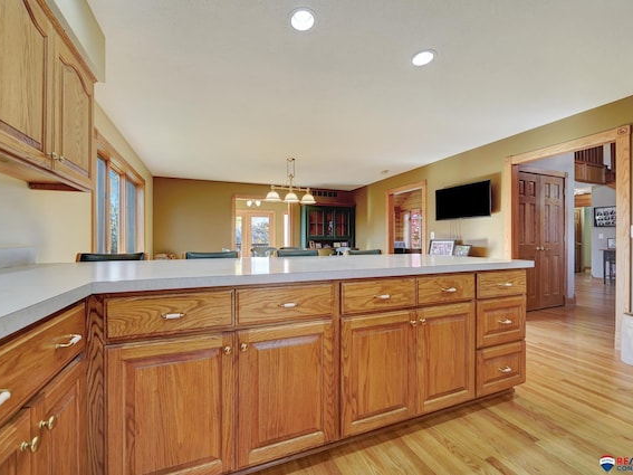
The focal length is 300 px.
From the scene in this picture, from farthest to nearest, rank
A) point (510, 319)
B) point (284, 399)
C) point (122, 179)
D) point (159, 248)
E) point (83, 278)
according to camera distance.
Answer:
point (159, 248), point (122, 179), point (510, 319), point (284, 399), point (83, 278)

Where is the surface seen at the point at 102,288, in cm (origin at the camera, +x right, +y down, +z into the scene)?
(-74, 18, 102)

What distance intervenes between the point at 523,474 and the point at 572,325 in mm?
3100

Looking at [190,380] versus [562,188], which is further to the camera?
[562,188]

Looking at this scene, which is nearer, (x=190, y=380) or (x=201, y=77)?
(x=190, y=380)

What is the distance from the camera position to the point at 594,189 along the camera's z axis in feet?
25.4

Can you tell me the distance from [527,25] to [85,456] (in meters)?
3.00

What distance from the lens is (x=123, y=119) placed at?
10.3 ft

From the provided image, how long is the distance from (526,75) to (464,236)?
2.61 metres

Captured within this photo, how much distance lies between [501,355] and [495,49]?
2020 mm

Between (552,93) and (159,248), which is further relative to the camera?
(159,248)

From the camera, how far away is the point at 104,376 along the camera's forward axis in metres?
1.03

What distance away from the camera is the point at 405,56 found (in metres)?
2.13

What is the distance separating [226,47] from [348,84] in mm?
1010

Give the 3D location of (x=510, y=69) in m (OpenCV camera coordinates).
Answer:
(1.48, -1.28, 2.33)

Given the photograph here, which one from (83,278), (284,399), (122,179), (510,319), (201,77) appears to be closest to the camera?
(83,278)

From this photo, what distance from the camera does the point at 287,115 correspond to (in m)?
3.11

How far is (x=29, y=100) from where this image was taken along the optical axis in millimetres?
1174

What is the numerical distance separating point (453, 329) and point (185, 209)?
19.4 ft

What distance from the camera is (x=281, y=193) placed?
7544 mm

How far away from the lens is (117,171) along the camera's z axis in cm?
389

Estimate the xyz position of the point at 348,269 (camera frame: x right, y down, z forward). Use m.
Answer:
(0.15, 0.15, 1.41)

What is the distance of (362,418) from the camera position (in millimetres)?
1460
